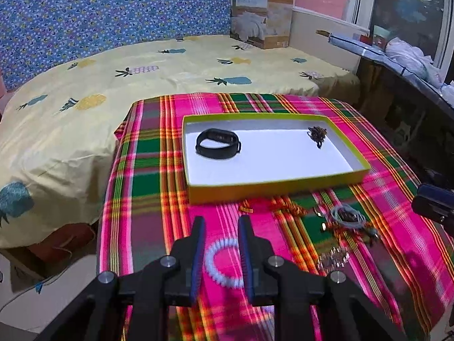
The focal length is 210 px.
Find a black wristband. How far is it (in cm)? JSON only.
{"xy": [216, 135], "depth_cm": 31.8}
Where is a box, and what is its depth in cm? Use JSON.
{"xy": [261, 7], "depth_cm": 107.7}
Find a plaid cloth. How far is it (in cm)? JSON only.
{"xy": [218, 335], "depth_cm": 13.7}
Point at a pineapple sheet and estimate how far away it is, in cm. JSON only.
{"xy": [43, 174], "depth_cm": 34.5}
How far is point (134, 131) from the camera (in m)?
0.333
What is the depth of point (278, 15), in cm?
113.1
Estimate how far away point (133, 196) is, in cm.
23.7
